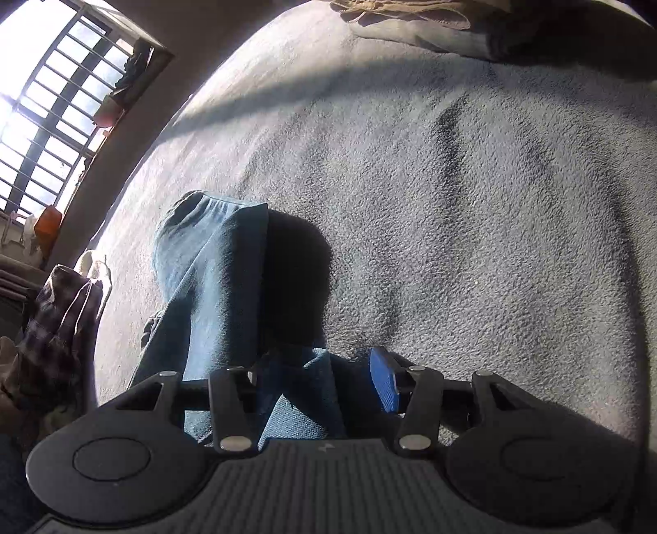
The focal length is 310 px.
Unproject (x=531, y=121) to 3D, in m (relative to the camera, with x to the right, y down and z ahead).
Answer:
(0.126, -0.100, 0.139)

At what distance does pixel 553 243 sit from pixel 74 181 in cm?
256.8

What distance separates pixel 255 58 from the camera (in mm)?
491

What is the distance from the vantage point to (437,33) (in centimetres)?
18.6

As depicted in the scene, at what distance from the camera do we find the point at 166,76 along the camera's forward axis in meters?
1.10

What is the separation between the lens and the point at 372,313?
16.2 centimetres

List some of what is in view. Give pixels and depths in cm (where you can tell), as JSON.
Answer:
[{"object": "barred window", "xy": [49, 111]}, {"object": "grey bed cover", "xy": [472, 205], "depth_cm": 14.9}]

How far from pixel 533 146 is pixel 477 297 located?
98mm

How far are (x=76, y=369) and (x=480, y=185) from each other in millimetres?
675

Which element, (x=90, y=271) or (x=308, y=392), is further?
(x=90, y=271)

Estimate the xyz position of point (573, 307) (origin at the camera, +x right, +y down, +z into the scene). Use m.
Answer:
(0.109, 0.010, 0.104)

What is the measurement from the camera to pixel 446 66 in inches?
7.60

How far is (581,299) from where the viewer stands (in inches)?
4.03

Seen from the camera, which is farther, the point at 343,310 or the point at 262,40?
the point at 262,40

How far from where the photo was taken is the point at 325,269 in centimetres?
19.0

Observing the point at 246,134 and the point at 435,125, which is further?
the point at 246,134

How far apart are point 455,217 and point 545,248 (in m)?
0.05

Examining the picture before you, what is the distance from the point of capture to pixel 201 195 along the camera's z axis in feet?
0.94
